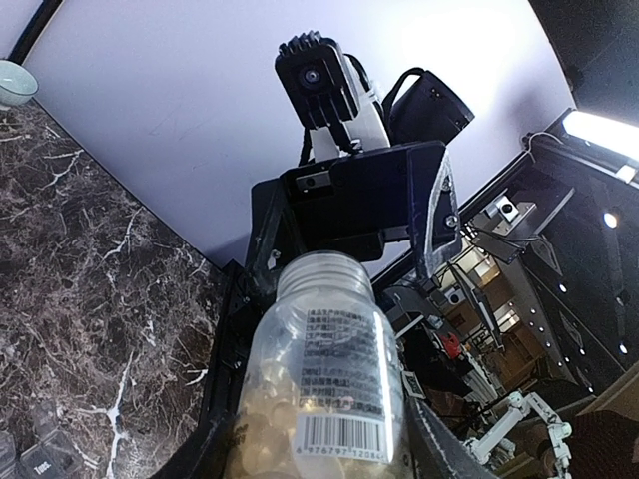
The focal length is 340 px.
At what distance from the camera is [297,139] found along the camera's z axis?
671 millimetres

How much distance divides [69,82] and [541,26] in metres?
1.077

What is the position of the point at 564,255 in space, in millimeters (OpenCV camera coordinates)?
(3711, 217, 4066)

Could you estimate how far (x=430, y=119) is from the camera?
9.49 inches

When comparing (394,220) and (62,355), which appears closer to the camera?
(394,220)

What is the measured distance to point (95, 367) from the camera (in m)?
0.325

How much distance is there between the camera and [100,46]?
54.0cm

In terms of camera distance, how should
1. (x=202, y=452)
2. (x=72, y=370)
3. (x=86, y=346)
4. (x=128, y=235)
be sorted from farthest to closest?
(x=128, y=235) > (x=86, y=346) > (x=72, y=370) > (x=202, y=452)

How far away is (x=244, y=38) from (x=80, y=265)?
49.5 cm

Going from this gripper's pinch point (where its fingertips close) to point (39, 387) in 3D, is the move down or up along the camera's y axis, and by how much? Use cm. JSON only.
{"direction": "down", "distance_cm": 9.5}

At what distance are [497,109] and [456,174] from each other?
7.25 inches

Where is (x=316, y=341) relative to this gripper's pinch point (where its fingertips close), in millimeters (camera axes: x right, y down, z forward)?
(-1, -26, 1)

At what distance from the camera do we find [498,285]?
5.265 metres

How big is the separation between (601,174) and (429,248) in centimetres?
59.7

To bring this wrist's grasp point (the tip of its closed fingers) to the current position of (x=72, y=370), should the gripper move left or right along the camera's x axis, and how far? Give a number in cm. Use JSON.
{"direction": "left", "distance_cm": 26.6}

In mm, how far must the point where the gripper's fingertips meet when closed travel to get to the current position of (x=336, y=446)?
28

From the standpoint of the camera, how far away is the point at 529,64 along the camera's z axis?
60.9 cm

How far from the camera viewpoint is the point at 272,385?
0.084 meters

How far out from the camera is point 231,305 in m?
0.637

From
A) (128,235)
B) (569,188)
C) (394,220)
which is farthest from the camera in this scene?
(569,188)

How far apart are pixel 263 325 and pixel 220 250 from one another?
685mm

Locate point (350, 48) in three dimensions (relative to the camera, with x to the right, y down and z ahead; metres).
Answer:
(0.078, -0.376, 0.594)

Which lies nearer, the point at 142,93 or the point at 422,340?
the point at 142,93

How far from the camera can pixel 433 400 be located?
310.6 cm

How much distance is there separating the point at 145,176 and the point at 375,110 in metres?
0.605

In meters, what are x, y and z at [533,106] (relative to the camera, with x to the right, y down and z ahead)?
(0.532, -0.322, 0.655)

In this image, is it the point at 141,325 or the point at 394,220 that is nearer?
the point at 394,220
